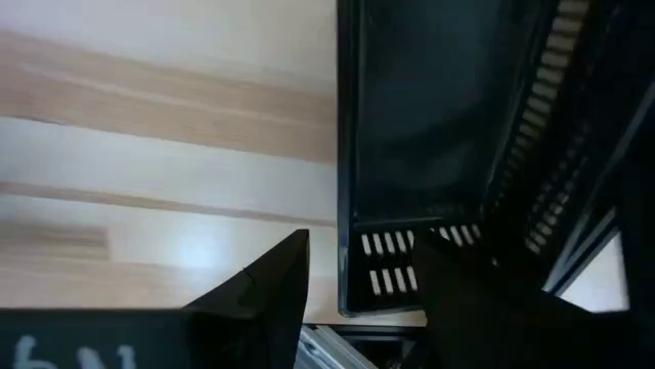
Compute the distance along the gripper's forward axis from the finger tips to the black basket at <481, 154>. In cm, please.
9.7 centimeters
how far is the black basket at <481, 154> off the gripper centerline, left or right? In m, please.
right by 0.081 meters
